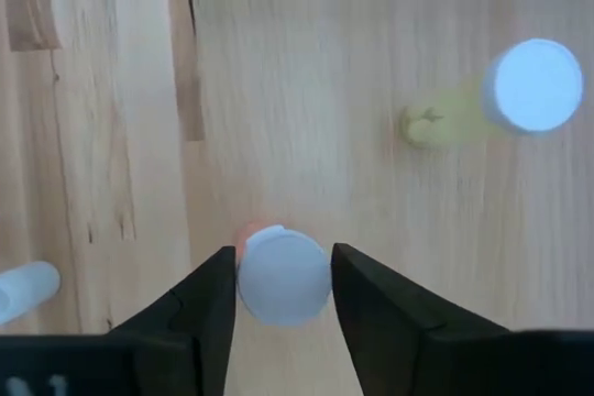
Input: How far is the fingertip position from the orange bottle?
Output: Around 1.1 centimetres to the orange bottle.
